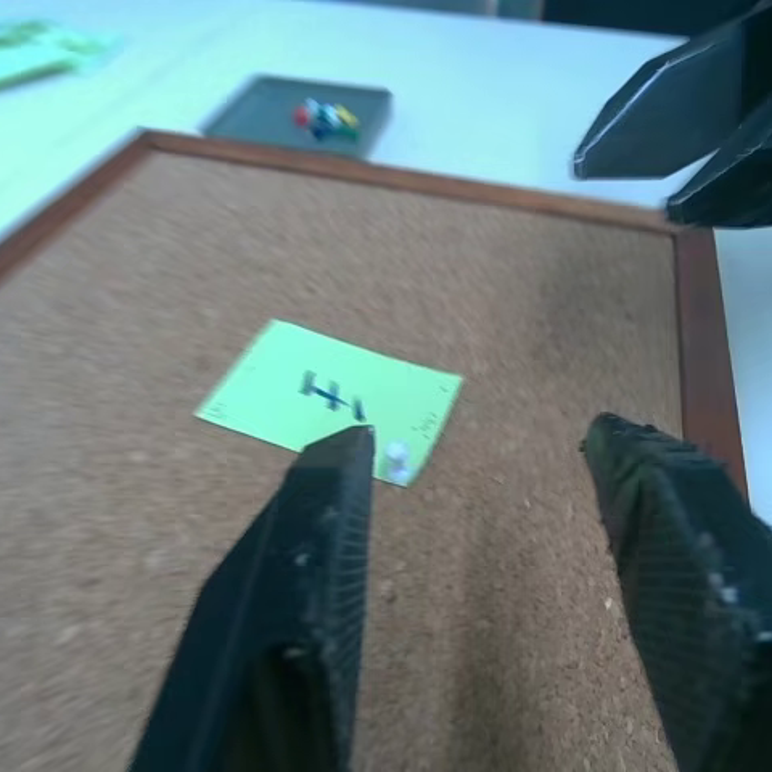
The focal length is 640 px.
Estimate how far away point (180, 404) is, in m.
0.202
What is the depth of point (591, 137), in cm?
15.3
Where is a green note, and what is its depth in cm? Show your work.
Location: (298, 386)
Endpoints: (233, 367), (440, 433)
Size in the image = √((440 − 233)² + (433 − 367)²) = 217 px
Actual size ≈ 7.4 cm
Distance from the camera = focal length × actual size ÷ size in the image = 640 × 7.4 ÷ 217 = 21.8 cm
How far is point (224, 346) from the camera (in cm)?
22.1
